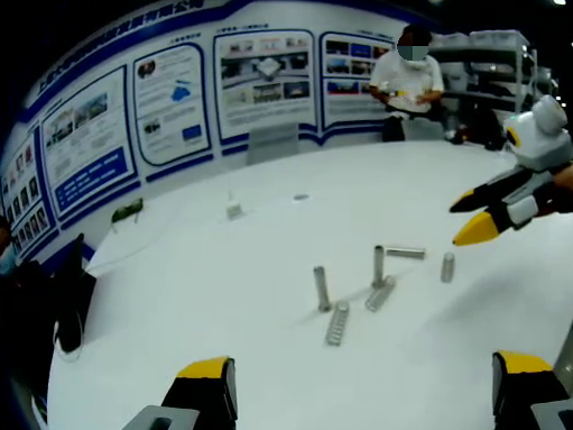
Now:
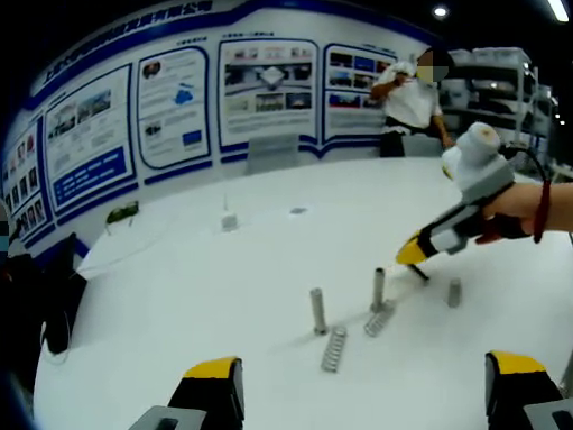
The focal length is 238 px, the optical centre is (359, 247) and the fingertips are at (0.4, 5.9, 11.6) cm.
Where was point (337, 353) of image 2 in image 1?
[340, 328]
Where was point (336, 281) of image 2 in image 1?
[339, 260]
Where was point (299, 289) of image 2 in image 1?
[303, 268]
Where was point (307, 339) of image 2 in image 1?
[312, 316]
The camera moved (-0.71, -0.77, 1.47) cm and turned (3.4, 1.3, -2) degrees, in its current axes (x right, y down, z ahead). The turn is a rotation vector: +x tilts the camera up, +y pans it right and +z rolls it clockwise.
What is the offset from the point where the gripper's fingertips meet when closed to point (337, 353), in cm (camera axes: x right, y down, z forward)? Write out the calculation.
Same point in image 1: (340, 328)
Lens distortion: too large to triangulate
Depth by eye ≈ 22.7 cm
Right of the camera ≈ -2.3 cm
Down from the camera ≈ 11.0 cm
Offset = (right, down, depth) − fingertips = (-2.3, 11.0, 22.7) − (0.4, 5.9, 11.6) = (-2.7, 5.1, 11.1) cm
Is that point where the fingertips would close? no
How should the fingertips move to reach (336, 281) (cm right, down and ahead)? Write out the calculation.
Same point in image 1: (339, 260)
Lens distortion: small
With the camera's turn undone = (339, 260) rotated by (-3.4, -1.3, 2) degrees = (333, 273)
Shift in y = 273 − 281 = -8 px, too small to triangulate
Depth by eye ≈ 33.6 cm
Right of the camera = (x − centre x) × depth / focal length = (336 − 359) × 33.6 / 238 = -3.2 cm
Down from the camera = (y − centre y) × depth / focal length = (281 − 247) × 33.6 / 238 = 4.8 cm
Offset = (right, down, depth) − fingertips = (-3.2, 4.8, 33.6) − (0.4, 5.9, 11.6) = (-3.6, -1.1, 22.0) cm
Is that point where the fingertips would close? no
